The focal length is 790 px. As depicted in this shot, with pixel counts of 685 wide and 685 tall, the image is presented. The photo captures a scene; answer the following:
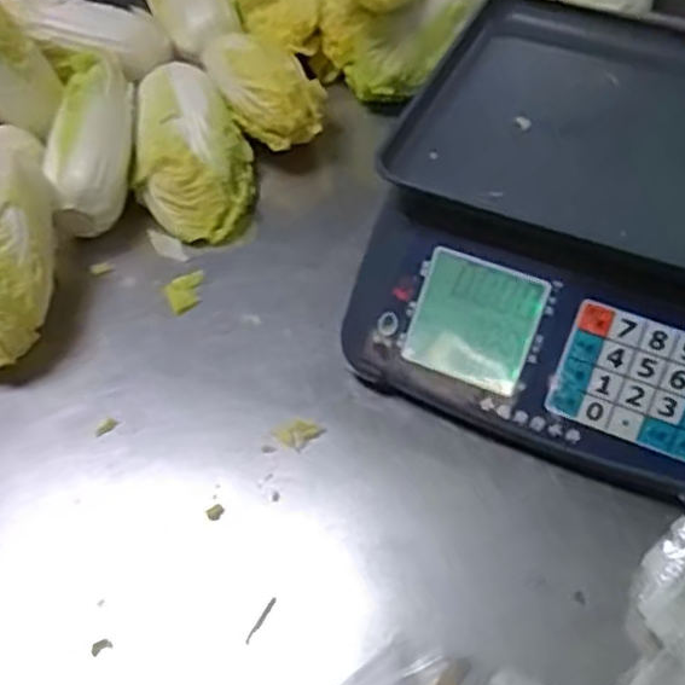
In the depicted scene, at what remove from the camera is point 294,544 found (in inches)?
21.65

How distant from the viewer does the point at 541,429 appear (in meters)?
0.551

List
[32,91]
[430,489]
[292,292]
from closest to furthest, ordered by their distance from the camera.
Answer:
[430,489]
[292,292]
[32,91]

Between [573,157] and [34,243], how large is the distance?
1.405ft

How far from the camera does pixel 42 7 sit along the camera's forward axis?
80.7 cm

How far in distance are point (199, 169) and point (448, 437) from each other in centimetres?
33.9

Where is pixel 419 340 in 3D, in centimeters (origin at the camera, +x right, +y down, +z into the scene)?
(5.8, -0.1, 58.7)

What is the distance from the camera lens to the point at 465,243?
1.867ft

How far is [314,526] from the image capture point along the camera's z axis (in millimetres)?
556

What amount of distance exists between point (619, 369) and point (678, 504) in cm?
10.4

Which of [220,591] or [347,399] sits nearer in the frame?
[220,591]

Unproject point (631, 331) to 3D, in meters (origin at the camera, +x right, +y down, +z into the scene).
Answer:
(0.197, -0.007, 0.524)

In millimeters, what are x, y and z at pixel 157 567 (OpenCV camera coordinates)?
(-129, 158, 553)

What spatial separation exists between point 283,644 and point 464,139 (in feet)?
1.274

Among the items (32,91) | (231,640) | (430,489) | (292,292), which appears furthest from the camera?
(32,91)

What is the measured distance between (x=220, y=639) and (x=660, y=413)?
1.093ft

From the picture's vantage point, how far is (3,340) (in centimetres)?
63.7

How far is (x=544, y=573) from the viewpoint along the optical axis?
0.519m

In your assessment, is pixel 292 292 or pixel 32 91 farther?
pixel 32 91

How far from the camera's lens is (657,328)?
1.697ft

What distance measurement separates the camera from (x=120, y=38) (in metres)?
0.817

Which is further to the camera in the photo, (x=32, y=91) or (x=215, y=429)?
(x=32, y=91)

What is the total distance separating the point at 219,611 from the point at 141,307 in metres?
0.288
